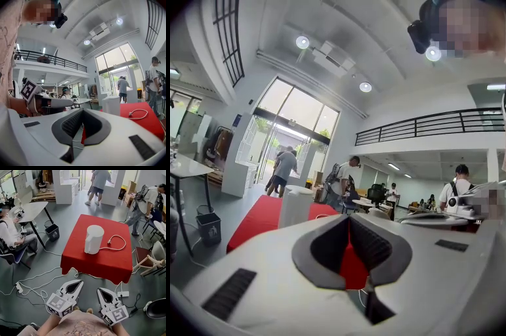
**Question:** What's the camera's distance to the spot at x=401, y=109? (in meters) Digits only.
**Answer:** 3.4

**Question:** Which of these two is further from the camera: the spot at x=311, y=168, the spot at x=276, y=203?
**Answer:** spot at x=311, y=168

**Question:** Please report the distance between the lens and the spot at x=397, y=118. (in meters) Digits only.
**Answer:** 3.5

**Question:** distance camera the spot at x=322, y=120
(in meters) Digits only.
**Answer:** 4.7

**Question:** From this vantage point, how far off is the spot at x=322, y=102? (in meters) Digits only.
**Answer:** 4.5

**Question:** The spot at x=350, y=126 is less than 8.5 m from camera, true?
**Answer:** yep

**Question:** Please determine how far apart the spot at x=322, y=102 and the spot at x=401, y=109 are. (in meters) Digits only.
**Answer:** 3.9

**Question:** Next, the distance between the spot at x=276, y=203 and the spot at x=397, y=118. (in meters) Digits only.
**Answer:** 4.8

